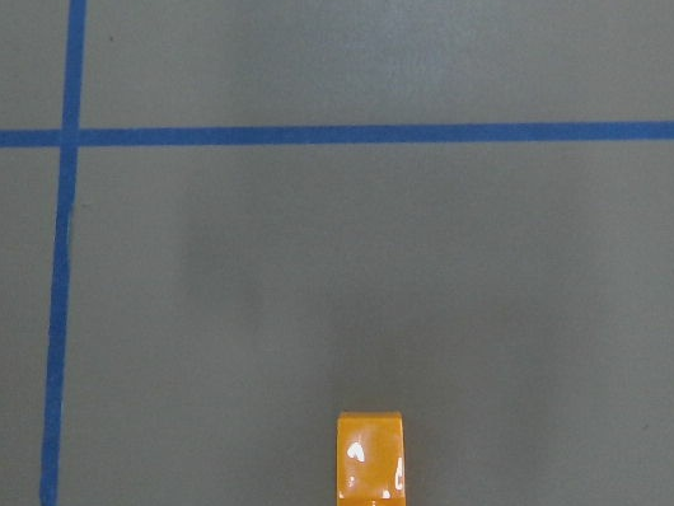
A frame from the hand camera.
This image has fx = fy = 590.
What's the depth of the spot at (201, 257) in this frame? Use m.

0.277 m from the camera.

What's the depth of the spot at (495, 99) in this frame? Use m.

0.279 m from the camera.

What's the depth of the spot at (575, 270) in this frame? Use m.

0.271 m from the camera.

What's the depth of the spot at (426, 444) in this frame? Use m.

0.266 m from the camera.

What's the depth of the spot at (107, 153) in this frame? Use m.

0.284 m from the camera.

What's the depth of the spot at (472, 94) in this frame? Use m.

0.279 m from the camera.

